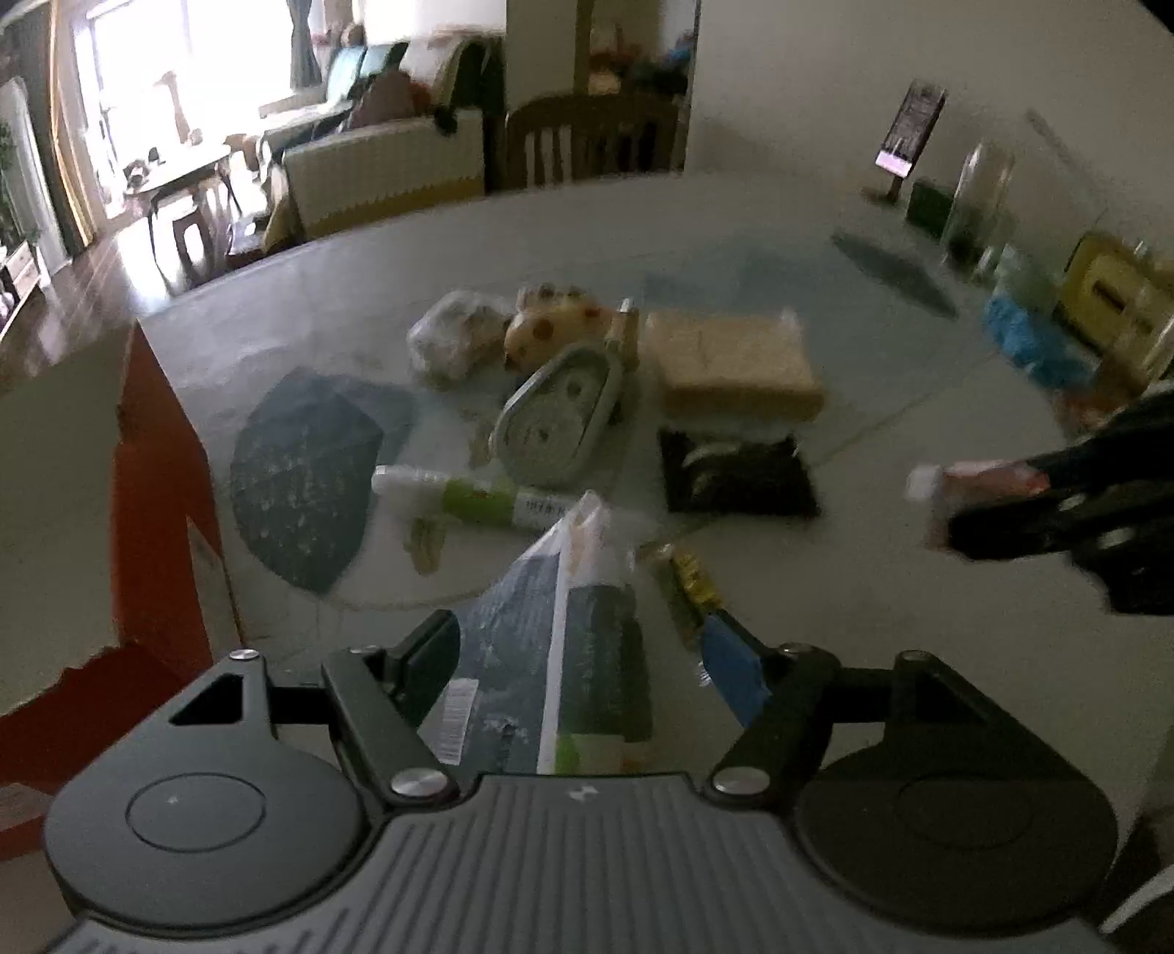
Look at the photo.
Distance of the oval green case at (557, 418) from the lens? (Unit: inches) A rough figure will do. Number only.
11

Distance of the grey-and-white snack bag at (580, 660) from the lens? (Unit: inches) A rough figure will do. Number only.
6

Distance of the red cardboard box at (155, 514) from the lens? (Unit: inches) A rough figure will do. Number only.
7

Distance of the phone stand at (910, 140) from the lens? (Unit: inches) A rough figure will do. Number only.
23

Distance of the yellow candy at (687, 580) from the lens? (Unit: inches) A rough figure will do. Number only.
9

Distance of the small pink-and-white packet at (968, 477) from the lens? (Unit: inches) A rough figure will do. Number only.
6

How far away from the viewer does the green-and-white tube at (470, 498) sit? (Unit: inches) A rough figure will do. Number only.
10

